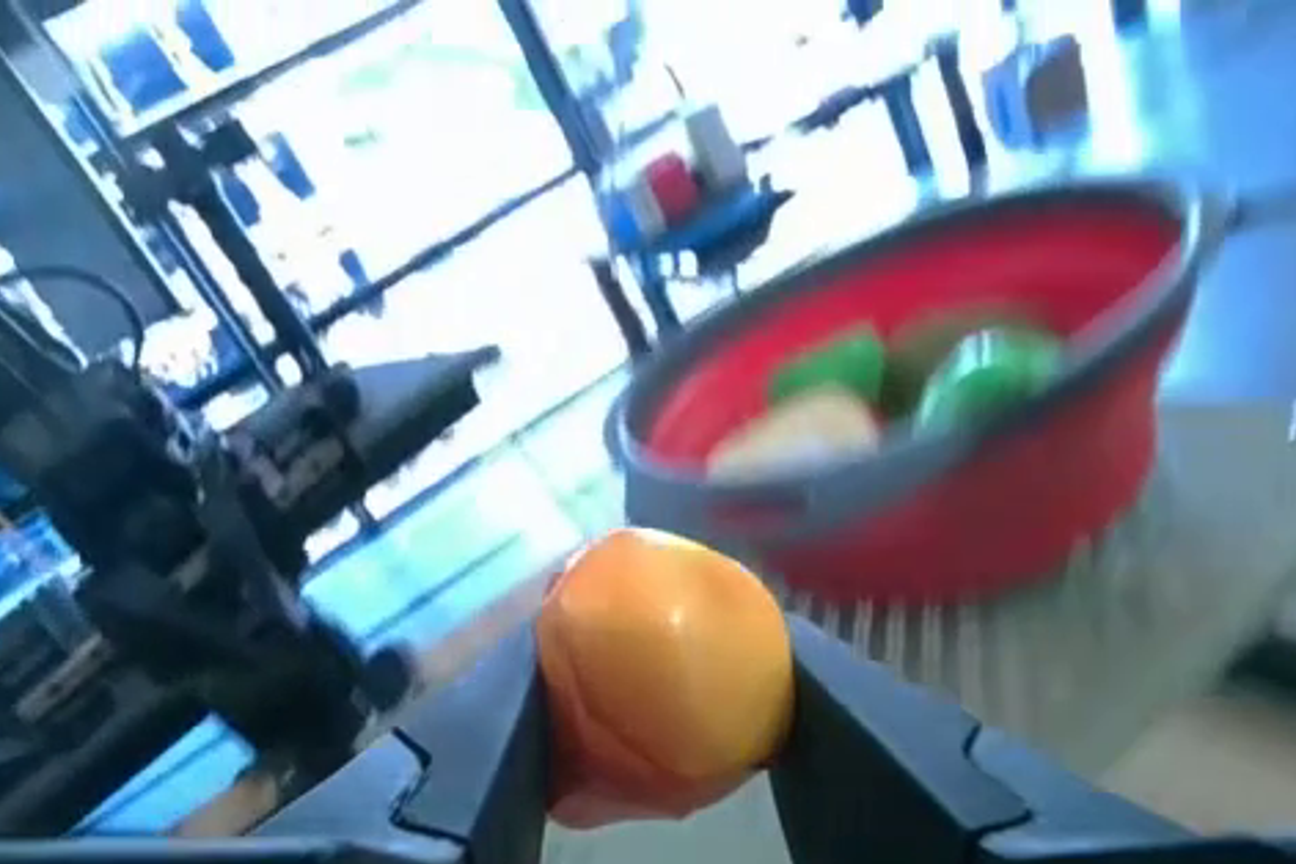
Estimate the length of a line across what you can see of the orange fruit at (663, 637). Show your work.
Actual size ≈ 2.9 cm
Edge pixels: (655, 532), (678, 815)
Size in pixels = √((678 − 655)² + (815 − 532)²) = 284 px
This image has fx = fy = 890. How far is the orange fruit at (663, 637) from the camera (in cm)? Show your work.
Depth = focal length × actual size / size in pixels = 890 × 2.9 / 284 = 9.1 cm
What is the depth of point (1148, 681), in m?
0.224
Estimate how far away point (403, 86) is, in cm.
337.2
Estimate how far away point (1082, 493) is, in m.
0.249
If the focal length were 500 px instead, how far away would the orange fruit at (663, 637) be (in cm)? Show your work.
Depth = focal length × actual size / size in pixels = 500 × 2.9 / 284 = 5.1 cm
